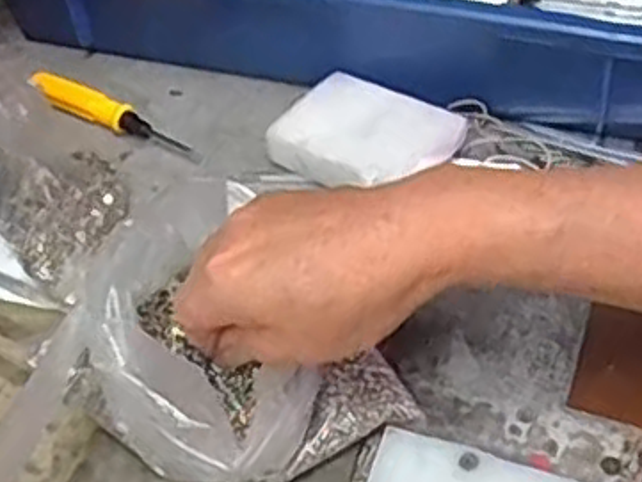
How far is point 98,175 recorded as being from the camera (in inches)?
19.06

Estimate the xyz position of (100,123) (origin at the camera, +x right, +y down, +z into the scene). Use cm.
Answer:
(-11.7, -6.3, 53.3)

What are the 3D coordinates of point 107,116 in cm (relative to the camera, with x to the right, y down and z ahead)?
(-11.3, -6.6, 53.1)

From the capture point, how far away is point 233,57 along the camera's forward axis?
1.788 feet

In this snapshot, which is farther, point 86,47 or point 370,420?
point 86,47

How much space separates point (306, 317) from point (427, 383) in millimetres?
85

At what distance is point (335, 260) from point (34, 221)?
0.185 meters

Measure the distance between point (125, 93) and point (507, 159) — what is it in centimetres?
21.5

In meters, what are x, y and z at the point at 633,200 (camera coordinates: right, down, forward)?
(0.106, -0.014, 0.329)

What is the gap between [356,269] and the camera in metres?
0.346

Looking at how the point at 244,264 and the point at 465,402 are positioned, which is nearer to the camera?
the point at 244,264

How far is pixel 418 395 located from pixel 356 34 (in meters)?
0.188

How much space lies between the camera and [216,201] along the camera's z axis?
0.451m

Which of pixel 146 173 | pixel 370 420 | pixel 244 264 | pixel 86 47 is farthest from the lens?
pixel 86 47

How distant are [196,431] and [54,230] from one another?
0.150m

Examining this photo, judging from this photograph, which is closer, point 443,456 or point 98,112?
point 443,456

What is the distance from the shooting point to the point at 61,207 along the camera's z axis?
470 millimetres

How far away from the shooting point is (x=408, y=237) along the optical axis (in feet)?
1.126

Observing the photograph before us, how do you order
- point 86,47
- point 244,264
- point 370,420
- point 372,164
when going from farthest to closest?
1. point 86,47
2. point 372,164
3. point 370,420
4. point 244,264

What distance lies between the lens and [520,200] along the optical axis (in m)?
0.335

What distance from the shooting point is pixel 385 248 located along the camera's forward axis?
13.55 inches

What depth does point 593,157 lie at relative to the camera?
48.3cm

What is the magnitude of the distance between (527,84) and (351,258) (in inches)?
7.34
